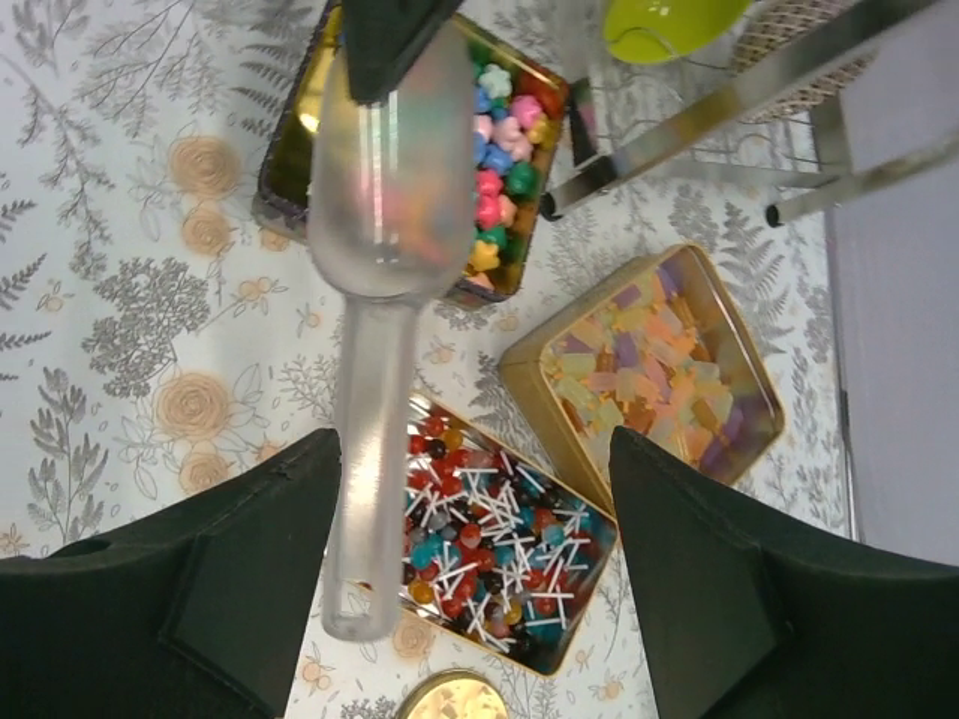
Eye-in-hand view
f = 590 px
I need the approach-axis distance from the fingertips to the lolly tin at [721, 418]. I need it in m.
0.212 m
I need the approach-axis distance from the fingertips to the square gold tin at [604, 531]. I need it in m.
0.099 m
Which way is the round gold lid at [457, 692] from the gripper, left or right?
Left
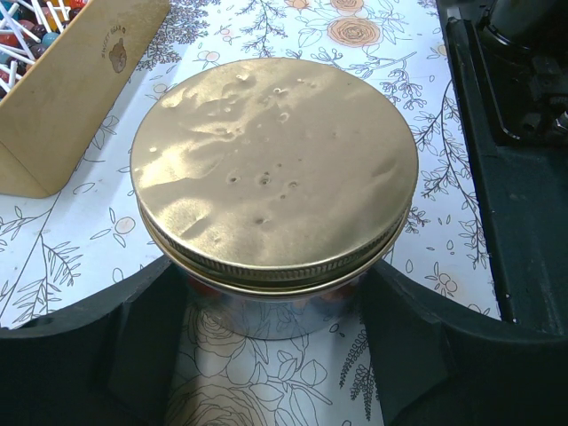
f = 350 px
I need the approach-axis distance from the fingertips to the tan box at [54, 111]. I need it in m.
0.058 m
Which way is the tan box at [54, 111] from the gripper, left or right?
Left
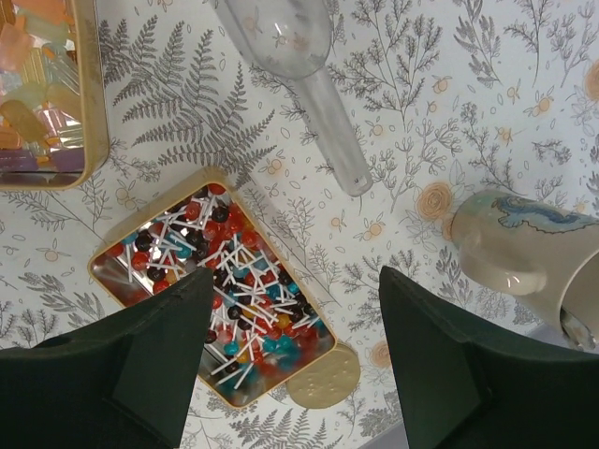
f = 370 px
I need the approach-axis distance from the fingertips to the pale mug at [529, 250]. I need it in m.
0.085 m
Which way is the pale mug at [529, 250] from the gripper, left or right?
Right
